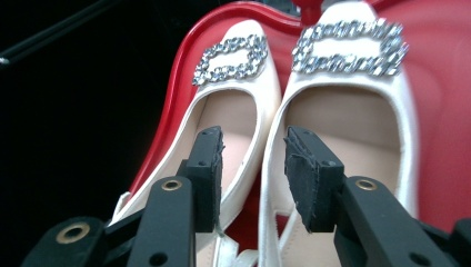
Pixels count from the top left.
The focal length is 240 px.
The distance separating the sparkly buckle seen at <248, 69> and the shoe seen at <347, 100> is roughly 7.1 centimetres.
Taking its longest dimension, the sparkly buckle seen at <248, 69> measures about 5.2 centimetres.
